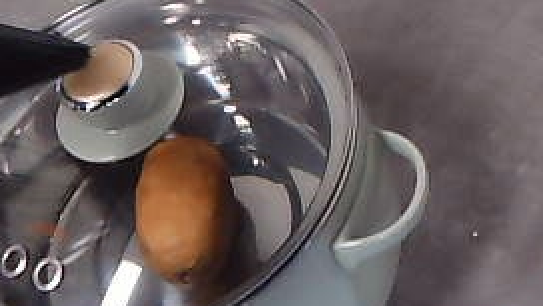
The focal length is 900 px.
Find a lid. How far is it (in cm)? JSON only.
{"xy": [64, 285], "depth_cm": 9.8}
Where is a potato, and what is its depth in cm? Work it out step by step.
Pixel: (184, 209)
Edge pixels: (185, 137), (185, 285)
Span in pixels = 285 − 137 = 148 px
Actual span ≈ 8.3 cm
Distance from the camera = focal length × actual span / span in pixels = 900 × 8.3 / 148 = 50.5 cm
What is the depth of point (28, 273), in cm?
51.0
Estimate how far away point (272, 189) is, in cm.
58.9
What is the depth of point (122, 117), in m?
0.456
